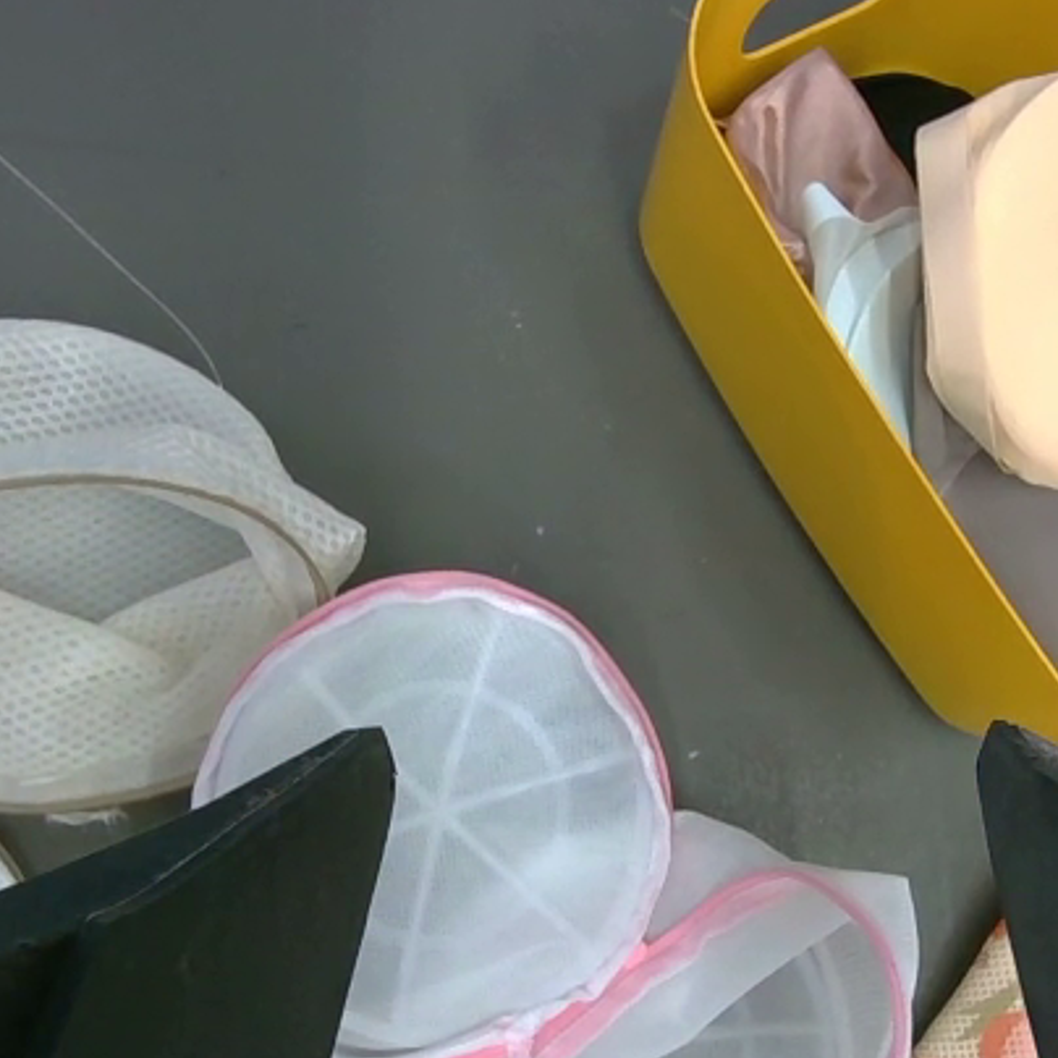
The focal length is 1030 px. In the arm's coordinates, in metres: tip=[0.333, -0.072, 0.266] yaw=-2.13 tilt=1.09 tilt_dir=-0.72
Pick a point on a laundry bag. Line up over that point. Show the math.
Laundry bag: at (69, 535)
Where the gripper would land: (499, 798)
Offset right in the image ≈ -0.147 m
Offset up in the image ≈ 0.085 m
Image right, in the arm's axes = (cos(yaw), sin(yaw)) = (cos(-2.13), sin(-2.13)) = (-0.531, -0.848)
Image up, in the arm's axes = (-sin(yaw), cos(yaw)) = (0.848, -0.531)
Move = offset right × image right + offset up × image up = -0.147 × (-0.531, -0.848) + 0.085 × (0.848, -0.531) = (0.150, 0.080) m
New position = tip + move = (0.333, -0.072) + (0.150, 0.080) = (0.483, 0.008) m
Length of the move = √(0.150² + 0.080²) = 0.170 m
Already lined up (within 0.02 m)? 0.170 ≥ 0.02, so no
